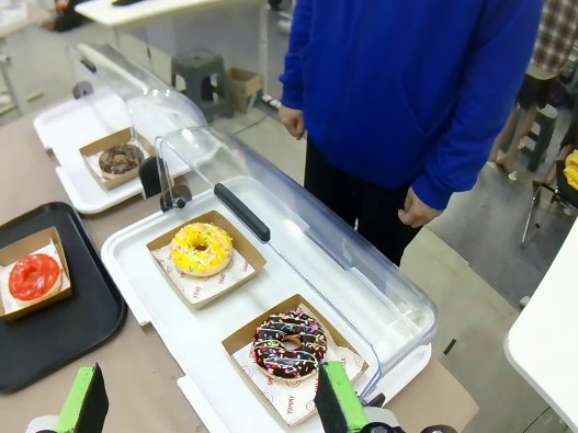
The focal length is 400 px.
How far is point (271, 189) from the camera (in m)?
0.48
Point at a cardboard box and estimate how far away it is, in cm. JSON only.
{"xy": [18, 250], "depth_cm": 63.5}
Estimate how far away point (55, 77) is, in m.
3.33
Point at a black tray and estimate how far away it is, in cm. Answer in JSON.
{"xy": [14, 353], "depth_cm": 51.8}
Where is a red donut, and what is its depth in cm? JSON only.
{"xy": [34, 276], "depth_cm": 57.6}
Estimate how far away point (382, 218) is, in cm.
81.2
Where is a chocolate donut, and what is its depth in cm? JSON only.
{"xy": [295, 327], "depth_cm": 49.0}
